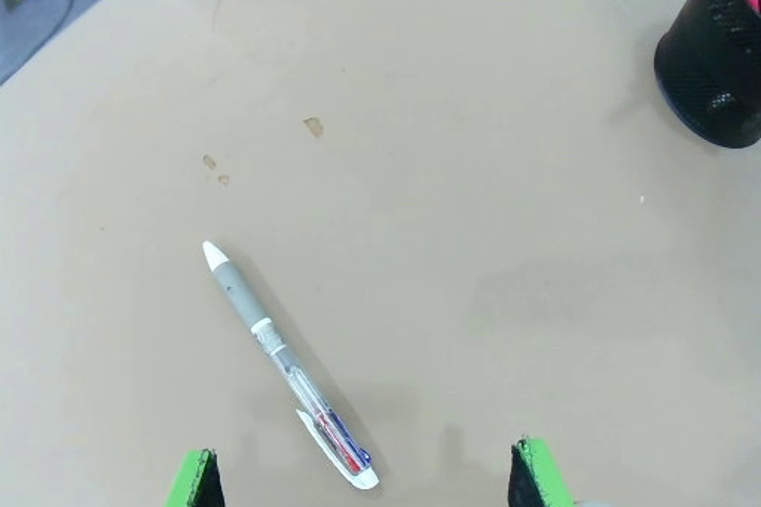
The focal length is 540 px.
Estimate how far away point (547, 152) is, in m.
0.24
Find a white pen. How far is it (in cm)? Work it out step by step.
Pixel: (289, 366)
Edge pixels: (202, 250), (371, 488)
Size in pixels = √((371 - 202)² + (488 - 250)²) = 292 px
Real size ≈ 13.8 cm
Depth = focal length × real size / size in pixels = 540 × 13.8 / 292 = 25.5 cm
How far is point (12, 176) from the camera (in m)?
0.29
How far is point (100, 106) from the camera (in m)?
0.28
